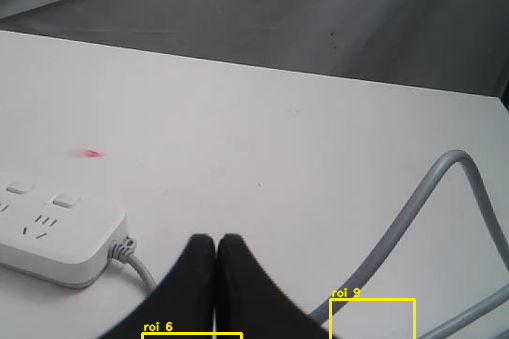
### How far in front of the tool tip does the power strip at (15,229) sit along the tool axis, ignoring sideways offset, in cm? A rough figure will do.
19

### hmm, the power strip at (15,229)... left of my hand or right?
left

